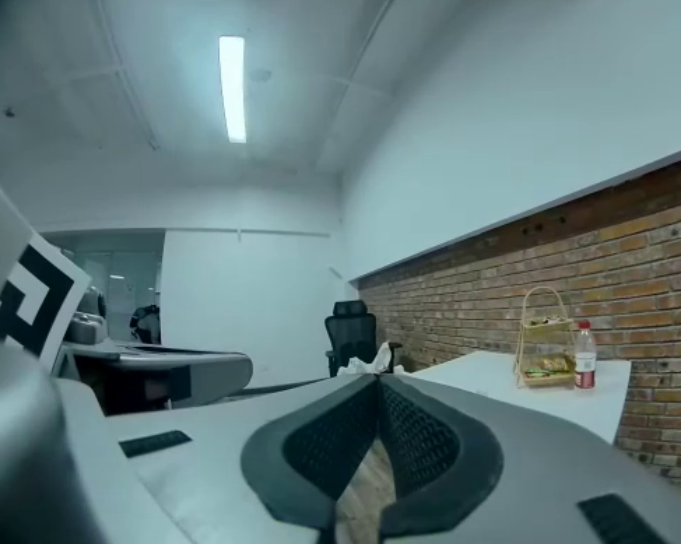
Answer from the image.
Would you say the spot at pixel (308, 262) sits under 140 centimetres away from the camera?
No.
